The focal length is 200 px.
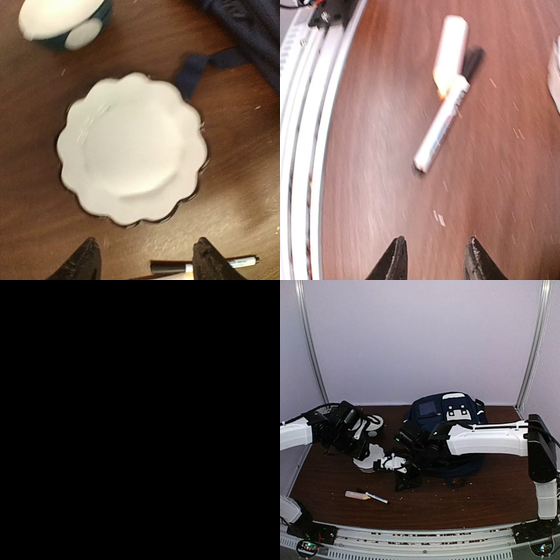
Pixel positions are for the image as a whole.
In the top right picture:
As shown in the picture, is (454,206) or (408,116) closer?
(454,206)

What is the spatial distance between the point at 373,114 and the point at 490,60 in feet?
0.440

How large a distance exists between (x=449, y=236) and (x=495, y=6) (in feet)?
0.891

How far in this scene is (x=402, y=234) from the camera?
0.580 ft

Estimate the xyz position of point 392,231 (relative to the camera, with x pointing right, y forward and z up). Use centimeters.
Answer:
(-2.6, 17.8, -8.7)

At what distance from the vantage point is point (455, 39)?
195 mm

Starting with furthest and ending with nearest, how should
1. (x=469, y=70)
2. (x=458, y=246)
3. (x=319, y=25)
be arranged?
(x=319, y=25), (x=469, y=70), (x=458, y=246)

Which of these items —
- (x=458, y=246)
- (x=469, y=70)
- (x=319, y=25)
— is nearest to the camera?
(x=458, y=246)

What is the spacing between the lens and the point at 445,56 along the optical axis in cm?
19.4

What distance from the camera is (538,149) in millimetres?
172

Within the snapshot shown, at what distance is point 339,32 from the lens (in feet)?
0.748

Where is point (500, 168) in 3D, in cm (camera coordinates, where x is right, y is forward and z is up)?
(7.4, 17.5, -2.6)

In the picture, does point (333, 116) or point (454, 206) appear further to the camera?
point (333, 116)

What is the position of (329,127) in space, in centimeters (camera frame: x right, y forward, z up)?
(-9.8, 20.5, 1.3)

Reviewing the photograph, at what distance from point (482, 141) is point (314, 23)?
26.8cm

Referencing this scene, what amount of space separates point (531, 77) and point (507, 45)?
0.046m

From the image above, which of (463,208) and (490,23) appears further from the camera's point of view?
(490,23)

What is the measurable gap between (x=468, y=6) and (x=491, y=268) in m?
0.264

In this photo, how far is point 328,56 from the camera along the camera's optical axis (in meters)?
0.223

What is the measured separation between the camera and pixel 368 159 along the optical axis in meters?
0.193

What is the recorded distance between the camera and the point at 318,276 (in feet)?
0.585

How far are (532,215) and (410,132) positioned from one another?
143 millimetres

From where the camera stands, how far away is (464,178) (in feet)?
0.584
